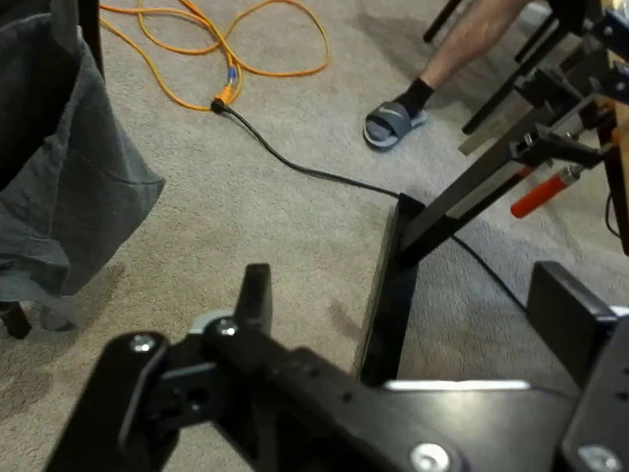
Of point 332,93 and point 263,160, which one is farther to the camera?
point 332,93

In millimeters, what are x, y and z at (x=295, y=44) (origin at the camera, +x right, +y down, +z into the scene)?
(-60, -590, 1481)

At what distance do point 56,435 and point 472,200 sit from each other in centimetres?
82.4

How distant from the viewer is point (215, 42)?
1.360 meters

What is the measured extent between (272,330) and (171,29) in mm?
880

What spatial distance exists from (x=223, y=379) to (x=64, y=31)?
1.187ft

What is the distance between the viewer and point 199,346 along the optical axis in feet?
0.374

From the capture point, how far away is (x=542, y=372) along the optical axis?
1225mm

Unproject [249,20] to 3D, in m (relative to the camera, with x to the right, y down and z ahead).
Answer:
(-0.198, -0.652, 1.457)

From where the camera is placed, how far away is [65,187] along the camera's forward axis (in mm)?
463

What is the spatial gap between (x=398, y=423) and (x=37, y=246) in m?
0.493

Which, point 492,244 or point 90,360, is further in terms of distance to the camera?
point 492,244

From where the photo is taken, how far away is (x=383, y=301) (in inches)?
43.31

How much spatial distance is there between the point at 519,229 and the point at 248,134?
84.8 cm

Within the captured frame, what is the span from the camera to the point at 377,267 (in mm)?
1199

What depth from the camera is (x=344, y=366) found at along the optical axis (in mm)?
1047

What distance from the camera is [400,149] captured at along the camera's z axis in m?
1.425

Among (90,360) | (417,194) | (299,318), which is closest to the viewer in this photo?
(90,360)

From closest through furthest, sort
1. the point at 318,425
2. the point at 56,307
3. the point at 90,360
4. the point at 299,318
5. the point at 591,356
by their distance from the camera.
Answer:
the point at 318,425 → the point at 591,356 → the point at 56,307 → the point at 90,360 → the point at 299,318

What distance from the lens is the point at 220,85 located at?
1298 millimetres

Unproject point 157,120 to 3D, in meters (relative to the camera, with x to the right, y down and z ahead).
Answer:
(-0.383, -0.281, 1.173)

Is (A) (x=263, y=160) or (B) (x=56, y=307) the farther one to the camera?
(A) (x=263, y=160)

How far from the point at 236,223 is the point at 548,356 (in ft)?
2.864
